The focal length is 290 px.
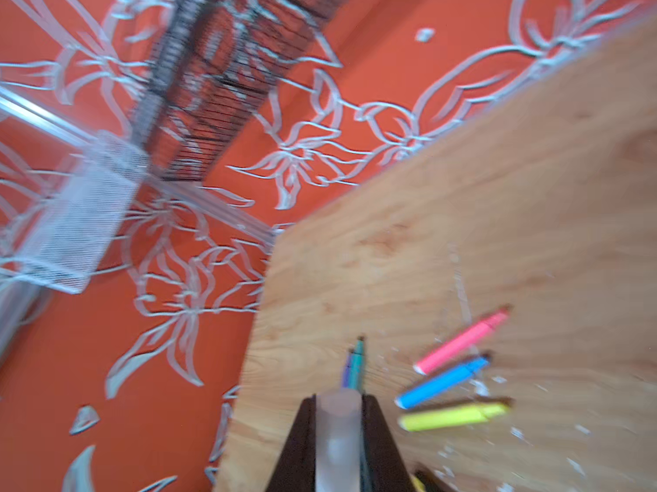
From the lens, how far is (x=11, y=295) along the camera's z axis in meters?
0.524

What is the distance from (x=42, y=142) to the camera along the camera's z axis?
0.622 m

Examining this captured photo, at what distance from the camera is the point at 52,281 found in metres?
0.538

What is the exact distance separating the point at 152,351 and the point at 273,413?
303 millimetres

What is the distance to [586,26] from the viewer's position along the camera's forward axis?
356 millimetres

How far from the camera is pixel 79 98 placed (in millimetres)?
581

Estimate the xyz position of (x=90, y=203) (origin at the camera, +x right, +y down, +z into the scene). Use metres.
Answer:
(-0.410, -0.070, 0.523)

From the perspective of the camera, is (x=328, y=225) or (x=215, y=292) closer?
(x=328, y=225)

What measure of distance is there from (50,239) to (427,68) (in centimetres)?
62.5

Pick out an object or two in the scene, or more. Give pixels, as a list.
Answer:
- clear pen cap (338,443)

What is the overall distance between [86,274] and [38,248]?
0.224 feet

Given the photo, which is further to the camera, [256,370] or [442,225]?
[256,370]

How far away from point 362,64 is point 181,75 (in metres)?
0.296

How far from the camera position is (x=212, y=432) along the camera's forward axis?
67.9 cm

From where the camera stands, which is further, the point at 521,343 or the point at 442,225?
the point at 442,225

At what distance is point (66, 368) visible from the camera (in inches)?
21.88

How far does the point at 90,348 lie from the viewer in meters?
0.585

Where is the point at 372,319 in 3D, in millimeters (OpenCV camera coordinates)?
(68, 106, 453)
